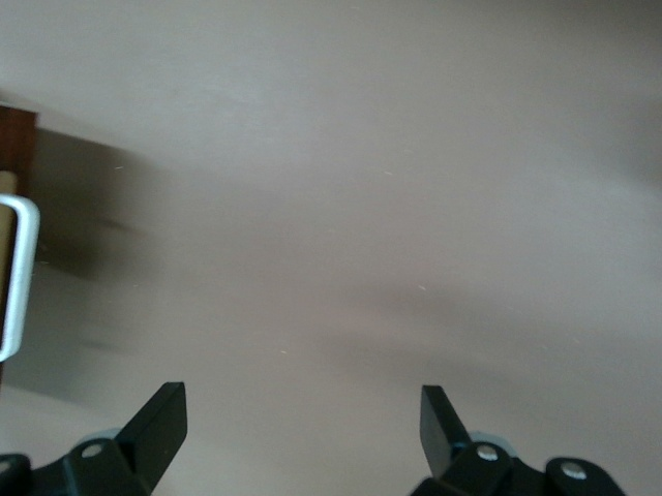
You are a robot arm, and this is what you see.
gripper lateral delta to the handle at (x=26, y=211) = left: 27 centimeters
tool tip to the handle at (x=26, y=211) along axis = 21 centimeters
